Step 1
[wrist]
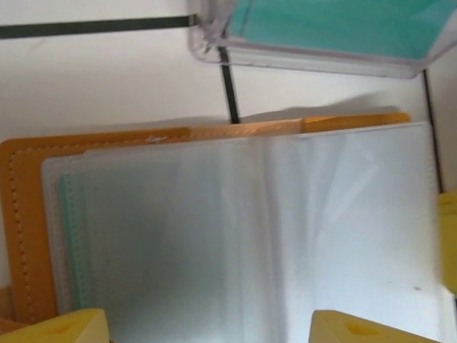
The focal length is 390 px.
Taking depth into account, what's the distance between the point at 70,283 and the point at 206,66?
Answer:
83 millimetres
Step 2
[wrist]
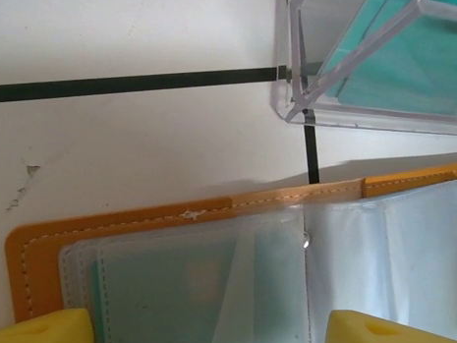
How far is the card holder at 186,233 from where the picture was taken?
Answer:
99 millimetres
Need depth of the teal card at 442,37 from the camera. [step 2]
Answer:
88 millimetres
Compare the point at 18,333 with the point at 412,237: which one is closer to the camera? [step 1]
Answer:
the point at 18,333
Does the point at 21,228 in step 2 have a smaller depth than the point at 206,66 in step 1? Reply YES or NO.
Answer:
YES
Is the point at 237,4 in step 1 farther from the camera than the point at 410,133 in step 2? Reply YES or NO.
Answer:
NO
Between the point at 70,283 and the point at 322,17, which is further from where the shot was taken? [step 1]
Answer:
the point at 322,17
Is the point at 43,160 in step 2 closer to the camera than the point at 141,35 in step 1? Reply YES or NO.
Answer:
YES
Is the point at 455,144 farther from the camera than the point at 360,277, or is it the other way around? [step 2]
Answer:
the point at 455,144
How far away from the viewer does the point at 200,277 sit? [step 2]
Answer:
99 millimetres
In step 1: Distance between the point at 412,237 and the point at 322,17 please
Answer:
96 millimetres
